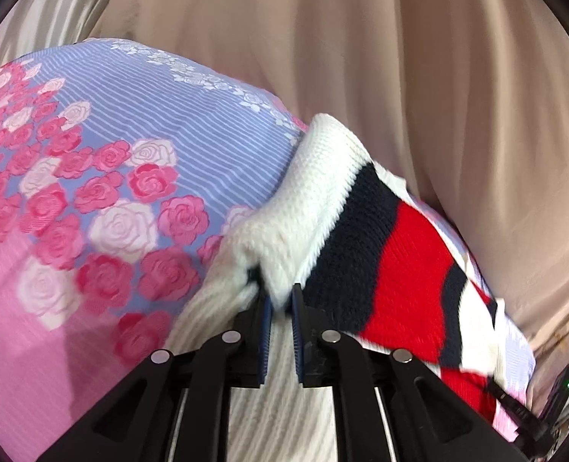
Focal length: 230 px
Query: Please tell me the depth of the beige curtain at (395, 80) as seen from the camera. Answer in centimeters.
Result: About 24.9 cm.
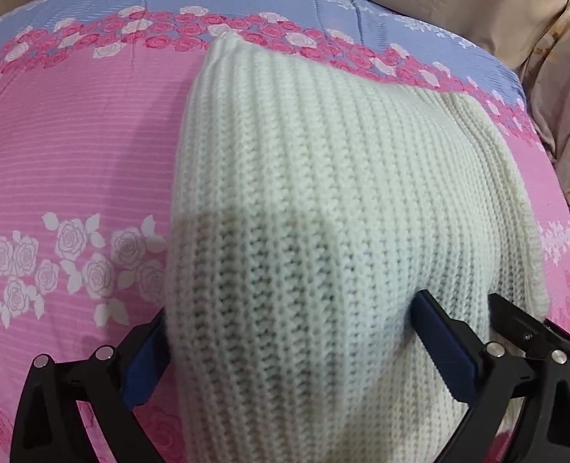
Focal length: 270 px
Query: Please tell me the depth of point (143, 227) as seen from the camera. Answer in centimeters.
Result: About 13.7 cm.
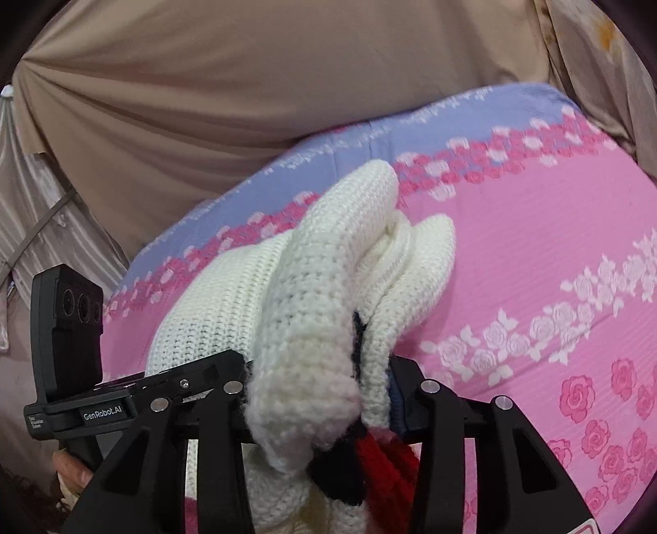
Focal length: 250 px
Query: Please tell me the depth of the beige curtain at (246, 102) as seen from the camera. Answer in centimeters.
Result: About 45.3 cm.
